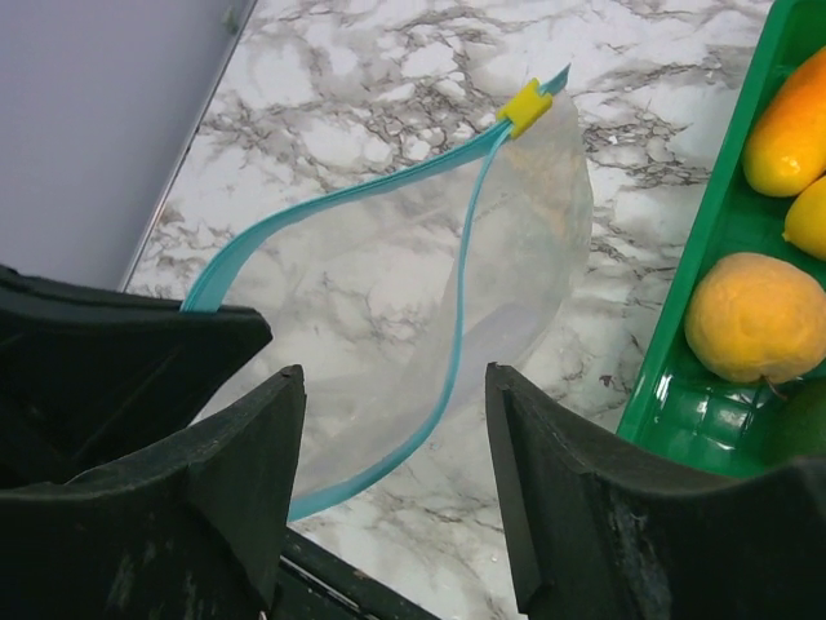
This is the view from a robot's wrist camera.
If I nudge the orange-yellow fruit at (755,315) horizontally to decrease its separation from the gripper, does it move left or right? Left
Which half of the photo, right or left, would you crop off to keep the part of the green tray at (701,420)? Left
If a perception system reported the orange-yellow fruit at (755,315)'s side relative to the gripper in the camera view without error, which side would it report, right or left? Right
